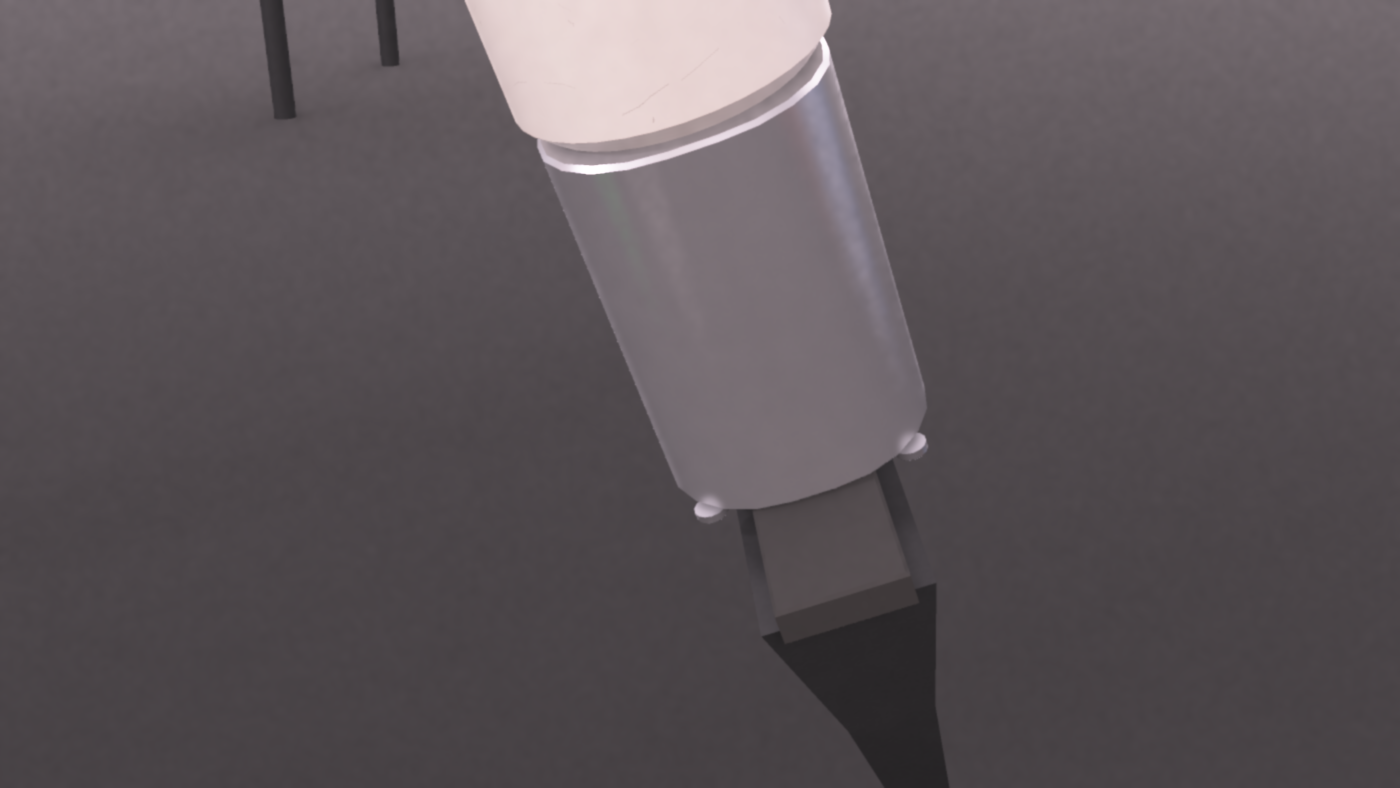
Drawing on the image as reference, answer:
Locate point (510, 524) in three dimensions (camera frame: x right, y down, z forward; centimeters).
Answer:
(-10.8, 7.5, 86.0)

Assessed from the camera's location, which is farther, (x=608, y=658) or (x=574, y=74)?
(x=608, y=658)

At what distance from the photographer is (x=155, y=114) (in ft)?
6.431

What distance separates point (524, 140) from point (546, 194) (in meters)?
0.258

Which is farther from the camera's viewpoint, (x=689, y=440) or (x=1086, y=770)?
(x=1086, y=770)

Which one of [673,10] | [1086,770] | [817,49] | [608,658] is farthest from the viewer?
[608,658]

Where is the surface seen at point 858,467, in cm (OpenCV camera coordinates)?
(2.3, 1.0, 21.4)

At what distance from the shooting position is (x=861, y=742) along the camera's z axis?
24.1cm

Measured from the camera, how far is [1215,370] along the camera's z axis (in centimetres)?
106.1

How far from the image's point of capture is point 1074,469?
0.915 metres

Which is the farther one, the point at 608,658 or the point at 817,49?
the point at 608,658

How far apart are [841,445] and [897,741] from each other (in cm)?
6.0

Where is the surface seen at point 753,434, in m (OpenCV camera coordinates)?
(0.007, 0.006, 0.209)

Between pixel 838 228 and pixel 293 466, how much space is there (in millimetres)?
793

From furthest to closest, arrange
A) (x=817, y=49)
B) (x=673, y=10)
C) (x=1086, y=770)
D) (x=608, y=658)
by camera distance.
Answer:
1. (x=608, y=658)
2. (x=1086, y=770)
3. (x=817, y=49)
4. (x=673, y=10)

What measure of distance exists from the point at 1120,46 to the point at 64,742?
2.010 meters

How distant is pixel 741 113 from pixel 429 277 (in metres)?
1.133

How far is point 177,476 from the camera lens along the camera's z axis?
0.928 metres

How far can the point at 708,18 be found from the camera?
6.98 inches

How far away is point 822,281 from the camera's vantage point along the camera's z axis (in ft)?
0.650

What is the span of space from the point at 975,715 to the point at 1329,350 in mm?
561

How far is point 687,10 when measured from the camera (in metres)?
0.176

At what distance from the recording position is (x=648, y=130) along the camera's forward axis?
18.4cm
